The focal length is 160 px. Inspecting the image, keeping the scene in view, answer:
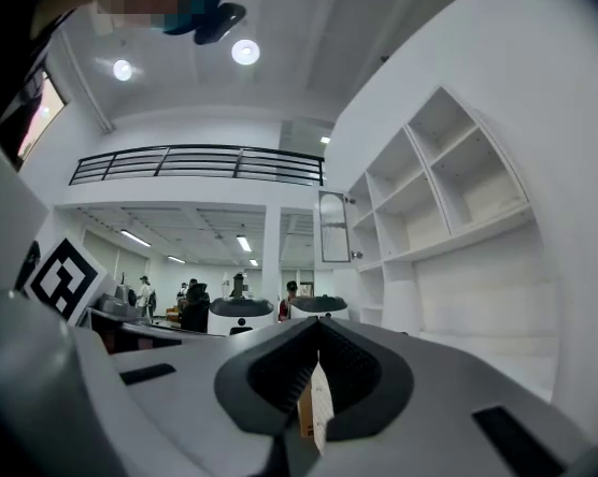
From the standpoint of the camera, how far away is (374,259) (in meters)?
1.095

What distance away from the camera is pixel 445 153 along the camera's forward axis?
1.401 ft

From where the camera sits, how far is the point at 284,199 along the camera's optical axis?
8.070 feet

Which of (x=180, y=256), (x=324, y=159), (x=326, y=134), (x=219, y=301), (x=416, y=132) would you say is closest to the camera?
(x=416, y=132)

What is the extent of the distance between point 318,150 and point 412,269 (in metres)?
4.828

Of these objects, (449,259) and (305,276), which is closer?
(449,259)

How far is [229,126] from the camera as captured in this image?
10.708 feet

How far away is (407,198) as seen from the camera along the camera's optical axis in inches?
29.36

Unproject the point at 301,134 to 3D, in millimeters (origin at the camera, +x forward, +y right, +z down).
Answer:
(4181, 24, -2938)

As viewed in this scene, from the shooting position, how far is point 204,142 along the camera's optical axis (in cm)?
303.6

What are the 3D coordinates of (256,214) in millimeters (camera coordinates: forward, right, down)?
(3194, -846, -480)

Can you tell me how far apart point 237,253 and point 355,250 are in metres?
4.763

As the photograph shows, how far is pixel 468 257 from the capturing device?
19.96 inches

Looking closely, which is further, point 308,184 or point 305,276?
point 305,276

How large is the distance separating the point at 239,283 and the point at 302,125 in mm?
4294

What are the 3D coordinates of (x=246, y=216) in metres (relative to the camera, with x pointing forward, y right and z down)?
(3.286, -1.072, -0.452)

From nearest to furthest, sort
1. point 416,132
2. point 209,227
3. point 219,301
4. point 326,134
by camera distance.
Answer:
point 416,132, point 219,301, point 209,227, point 326,134

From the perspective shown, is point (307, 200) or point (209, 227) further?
point (209, 227)

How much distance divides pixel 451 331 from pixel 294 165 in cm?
325.5

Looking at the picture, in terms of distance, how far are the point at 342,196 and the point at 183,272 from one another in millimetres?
6963

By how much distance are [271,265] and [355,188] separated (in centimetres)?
143.9

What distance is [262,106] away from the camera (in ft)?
10.158

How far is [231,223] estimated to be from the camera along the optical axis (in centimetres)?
361.5
